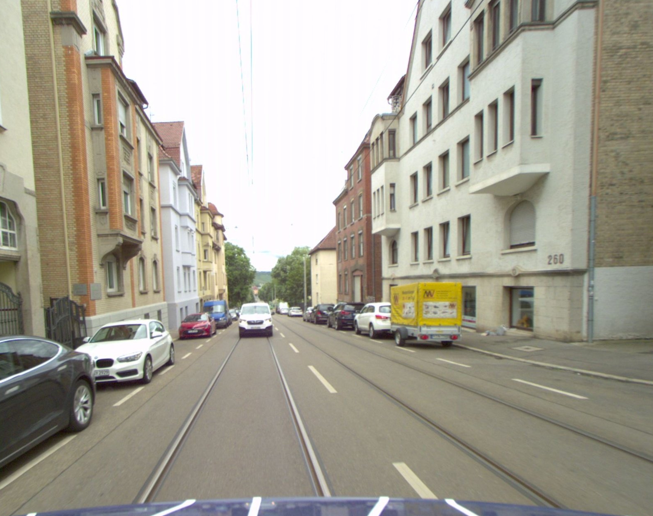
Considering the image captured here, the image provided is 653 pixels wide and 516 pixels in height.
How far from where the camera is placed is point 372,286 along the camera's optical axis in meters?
31.4

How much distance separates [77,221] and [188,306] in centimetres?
1950

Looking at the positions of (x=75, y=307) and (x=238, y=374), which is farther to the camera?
(x=75, y=307)

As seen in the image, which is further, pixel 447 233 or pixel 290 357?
pixel 447 233

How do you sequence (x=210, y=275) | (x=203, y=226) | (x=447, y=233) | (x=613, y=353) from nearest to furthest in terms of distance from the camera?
(x=613, y=353) → (x=447, y=233) → (x=203, y=226) → (x=210, y=275)

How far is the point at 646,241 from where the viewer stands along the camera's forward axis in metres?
12.5

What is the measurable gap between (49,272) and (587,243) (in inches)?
667

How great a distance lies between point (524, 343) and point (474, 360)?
2681mm

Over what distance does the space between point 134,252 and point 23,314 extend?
7594mm

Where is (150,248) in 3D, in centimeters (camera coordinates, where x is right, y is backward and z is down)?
(-1018, -2032, -65)

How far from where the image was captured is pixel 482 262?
53.6 ft

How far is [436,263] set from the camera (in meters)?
20.0

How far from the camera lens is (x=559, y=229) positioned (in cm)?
1268

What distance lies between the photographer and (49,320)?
9.76 metres

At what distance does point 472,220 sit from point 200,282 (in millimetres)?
28996

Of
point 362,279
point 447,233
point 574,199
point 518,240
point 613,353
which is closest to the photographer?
point 613,353

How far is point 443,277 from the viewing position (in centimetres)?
1919

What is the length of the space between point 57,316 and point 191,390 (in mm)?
6059

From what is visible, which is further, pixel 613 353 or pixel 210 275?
pixel 210 275

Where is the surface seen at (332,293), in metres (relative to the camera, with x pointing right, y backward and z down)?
(0.39, -53.33, 5.02)

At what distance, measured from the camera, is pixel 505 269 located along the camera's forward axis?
15.0 metres

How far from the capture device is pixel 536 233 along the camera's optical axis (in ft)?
45.4

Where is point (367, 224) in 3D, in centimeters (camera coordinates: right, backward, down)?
(288, -3161, -249)
